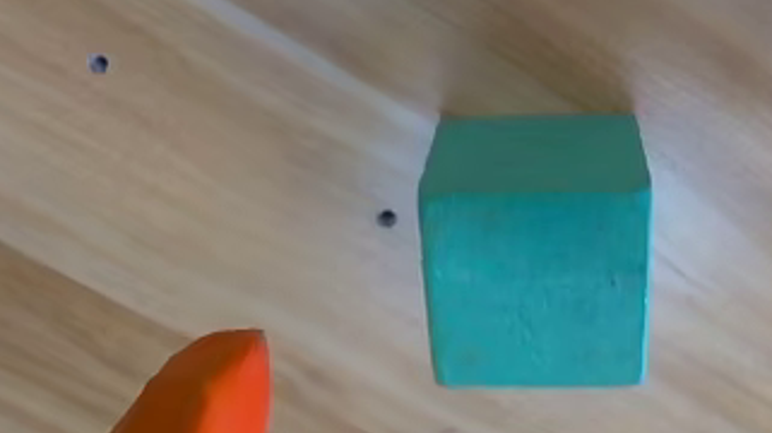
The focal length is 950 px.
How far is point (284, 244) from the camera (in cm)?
21.3
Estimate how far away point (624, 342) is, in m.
0.172
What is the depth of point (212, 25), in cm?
18.9
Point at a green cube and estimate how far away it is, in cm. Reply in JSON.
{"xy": [535, 251], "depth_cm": 16.4}
